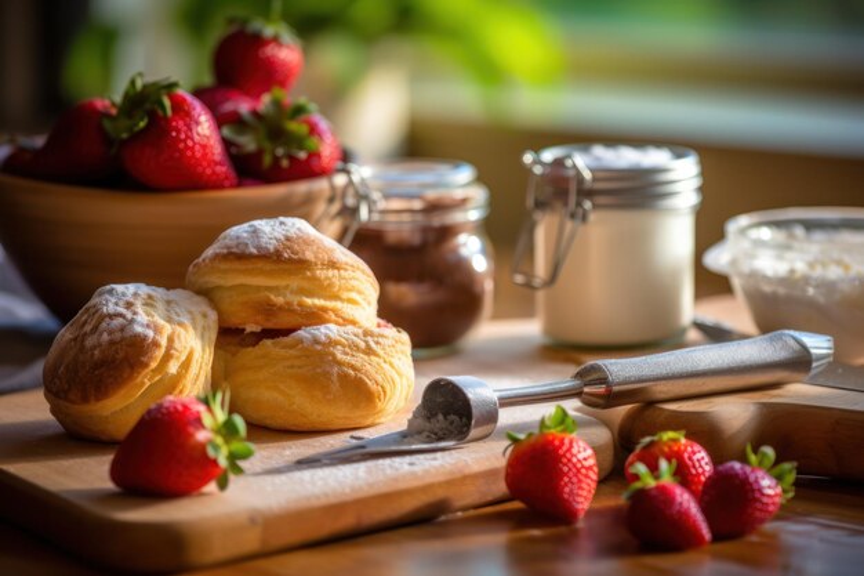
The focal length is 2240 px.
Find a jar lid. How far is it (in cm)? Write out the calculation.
Pixel: (631, 173)
Endpoints: (537, 156), (701, 183)
Size in the image = sqrt((701 - 537)**2 + (183 - 156)**2) = 166 px
Physical size ~ 7.8 cm
Depth = focal length * physical size / size in the image = 2240 * 7.8 / 166 = 105.3 cm
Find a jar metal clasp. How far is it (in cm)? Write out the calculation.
Pixel: (547, 206)
Endpoints: (533, 288), (565, 156)
Size in the image = sqrt((565 - 533)**2 + (288 - 156)**2) = 136 px
Physical size ~ 6.4 cm
Depth = focal length * physical size / size in the image = 2240 * 6.4 / 136 = 105.4 cm
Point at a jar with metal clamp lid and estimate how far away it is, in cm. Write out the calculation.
Pixel: (610, 242)
Endpoints: (607, 346), (613, 145)
Size in the image = sqrt((613 - 607)**2 + (346 - 145)**2) = 201 px
Physical size ~ 9.4 cm
Depth = focal length * physical size / size in the image = 2240 * 9.4 / 201 = 104.8 cm
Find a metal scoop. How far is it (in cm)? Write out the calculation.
Pixel: (599, 388)
Endpoints: (301, 459), (831, 343)
Size in the image = sqrt((831 - 301)**2 + (459 - 343)**2) = 543 px
Physical size ~ 22.0 cm
Depth = focal length * physical size / size in the image = 2240 * 22.0 / 543 = 90.8 cm
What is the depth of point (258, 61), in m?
1.080
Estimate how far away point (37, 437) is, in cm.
90.2
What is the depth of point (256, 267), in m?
0.901
